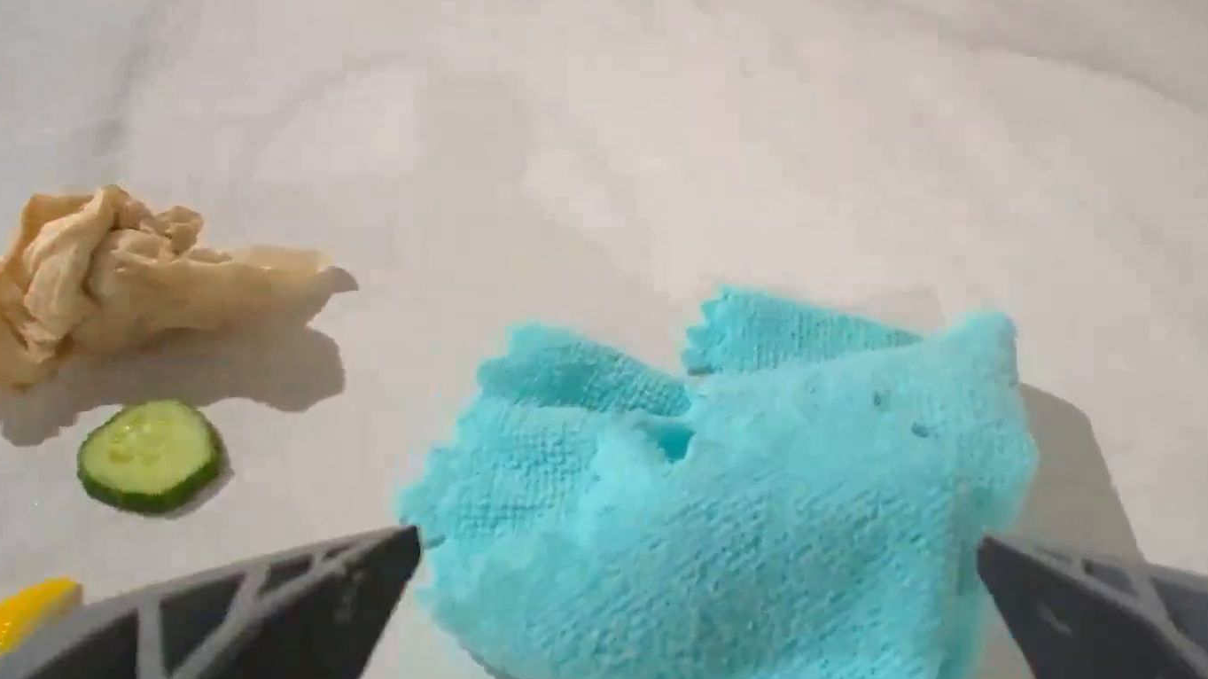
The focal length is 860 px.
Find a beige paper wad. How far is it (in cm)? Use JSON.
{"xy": [105, 282], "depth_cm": 18.3}
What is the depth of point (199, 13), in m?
0.34
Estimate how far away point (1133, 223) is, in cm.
29.7
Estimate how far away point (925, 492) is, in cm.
14.7
